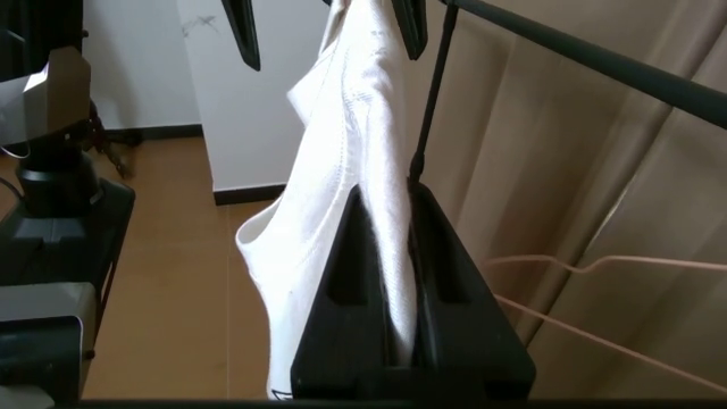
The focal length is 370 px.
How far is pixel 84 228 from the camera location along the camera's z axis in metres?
0.48

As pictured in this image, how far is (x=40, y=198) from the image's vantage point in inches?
17.89

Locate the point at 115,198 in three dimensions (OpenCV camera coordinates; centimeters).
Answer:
(-35.7, -1.2, 52.7)

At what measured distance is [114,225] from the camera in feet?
1.63

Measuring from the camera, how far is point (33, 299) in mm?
398

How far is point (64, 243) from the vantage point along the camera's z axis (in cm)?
45.8

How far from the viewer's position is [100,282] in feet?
1.44

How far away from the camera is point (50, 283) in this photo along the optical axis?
0.41 metres

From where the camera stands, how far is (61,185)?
0.46 metres

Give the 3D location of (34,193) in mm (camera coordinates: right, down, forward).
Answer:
(-407, -16, 449)

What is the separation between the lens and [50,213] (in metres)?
0.47
